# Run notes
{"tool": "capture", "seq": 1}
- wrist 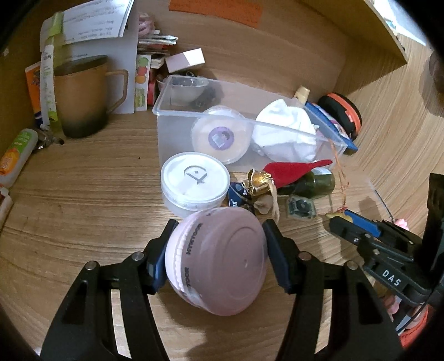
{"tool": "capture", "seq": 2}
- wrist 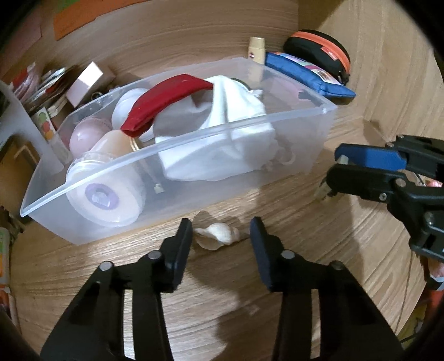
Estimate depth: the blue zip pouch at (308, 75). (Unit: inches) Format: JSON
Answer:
{"result_in": 8.3}
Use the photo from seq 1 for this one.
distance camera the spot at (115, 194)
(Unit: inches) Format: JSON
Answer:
{"result_in": 5.8}
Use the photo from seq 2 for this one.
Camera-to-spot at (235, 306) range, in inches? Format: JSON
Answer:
{"result_in": 3.6}
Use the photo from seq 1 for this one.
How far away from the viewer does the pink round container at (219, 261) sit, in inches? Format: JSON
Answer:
{"result_in": 2.8}
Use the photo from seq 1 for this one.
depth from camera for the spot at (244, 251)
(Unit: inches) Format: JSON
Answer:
{"result_in": 3.4}
